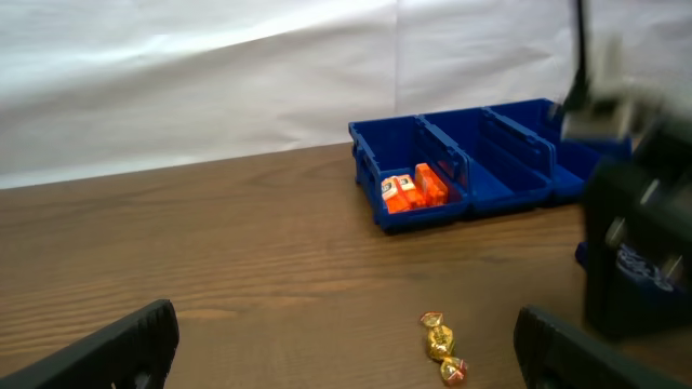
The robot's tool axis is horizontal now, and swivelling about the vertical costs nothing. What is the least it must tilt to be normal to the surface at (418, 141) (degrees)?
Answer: 1 deg
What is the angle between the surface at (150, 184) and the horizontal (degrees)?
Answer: 0 deg
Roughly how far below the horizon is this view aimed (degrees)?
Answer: 32 deg
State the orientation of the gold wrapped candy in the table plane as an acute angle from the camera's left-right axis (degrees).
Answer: 80 deg
